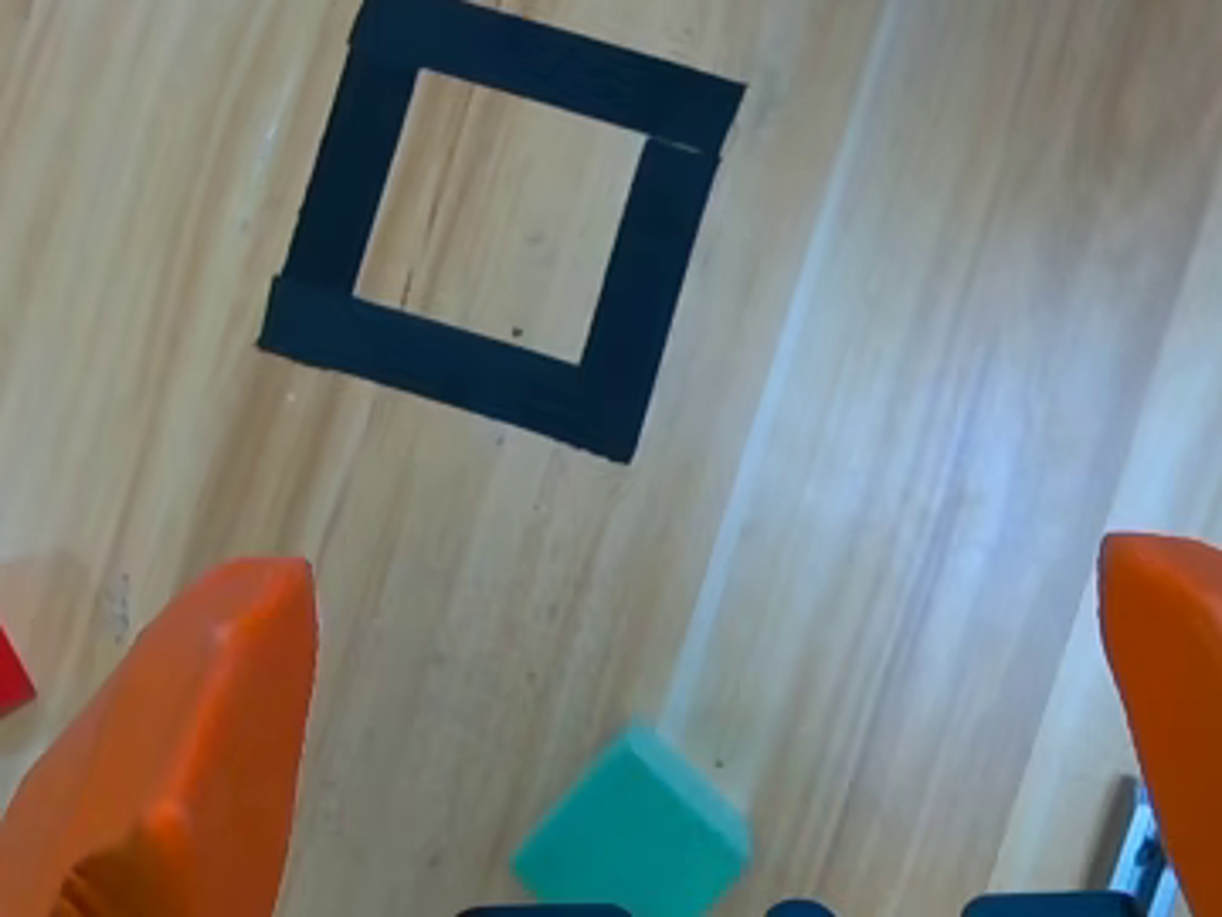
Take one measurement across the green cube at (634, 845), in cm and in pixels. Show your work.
Real size ≈ 4.1 cm
Opposite edges: (569, 789), (709, 908)
Size in pixels = √((709 − 569)² + (908 − 789)²) = 184 px
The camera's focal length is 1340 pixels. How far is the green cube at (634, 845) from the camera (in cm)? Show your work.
Distance = focal length × real size / size in pixels = 1340 × 4.1 / 184 = 29.9 cm
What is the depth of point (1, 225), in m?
0.357
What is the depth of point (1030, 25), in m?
0.336
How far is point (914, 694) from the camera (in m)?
0.338
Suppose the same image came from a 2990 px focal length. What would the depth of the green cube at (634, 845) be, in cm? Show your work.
Distance = focal length × real size / size in pixels = 2990 × 4.1 / 184 = 66.6 cm
